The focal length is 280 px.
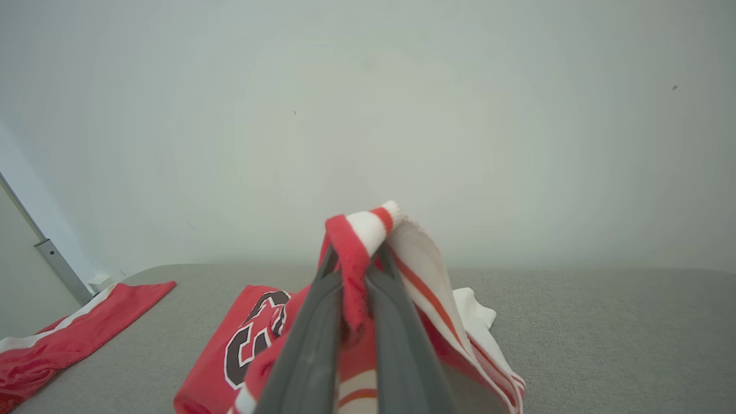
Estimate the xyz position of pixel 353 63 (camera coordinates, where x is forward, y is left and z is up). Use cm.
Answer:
(38.1, 1.9, 19.5)

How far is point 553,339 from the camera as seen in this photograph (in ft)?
0.856

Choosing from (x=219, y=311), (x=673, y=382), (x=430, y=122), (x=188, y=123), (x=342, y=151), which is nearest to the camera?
(x=673, y=382)

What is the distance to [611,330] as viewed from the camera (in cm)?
26.4

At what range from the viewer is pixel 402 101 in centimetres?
39.2

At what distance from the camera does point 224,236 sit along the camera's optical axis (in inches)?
22.30

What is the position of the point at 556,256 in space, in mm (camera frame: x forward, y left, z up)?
(458, -312, -84)

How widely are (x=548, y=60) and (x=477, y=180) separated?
0.176m

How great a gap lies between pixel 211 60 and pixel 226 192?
225mm

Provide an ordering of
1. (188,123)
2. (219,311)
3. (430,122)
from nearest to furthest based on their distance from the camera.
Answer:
(219,311) → (430,122) → (188,123)

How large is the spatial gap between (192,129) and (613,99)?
0.641 m

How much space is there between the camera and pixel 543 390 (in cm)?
22.1

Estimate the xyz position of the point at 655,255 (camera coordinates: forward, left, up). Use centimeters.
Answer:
(44.1, -47.6, -8.1)

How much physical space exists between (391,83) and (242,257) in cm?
41.7

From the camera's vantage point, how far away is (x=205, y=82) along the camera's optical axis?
44.2 centimetres

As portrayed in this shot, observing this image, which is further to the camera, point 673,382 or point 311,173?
point 311,173

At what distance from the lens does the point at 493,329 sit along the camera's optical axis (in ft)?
0.915

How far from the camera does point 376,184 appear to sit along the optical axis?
0.454 metres

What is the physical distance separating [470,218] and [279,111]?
0.345 meters

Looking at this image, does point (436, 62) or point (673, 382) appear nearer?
point (673, 382)

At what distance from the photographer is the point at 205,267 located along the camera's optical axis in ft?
1.488

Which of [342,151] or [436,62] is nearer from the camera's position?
[436,62]

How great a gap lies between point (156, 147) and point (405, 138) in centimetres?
47.4
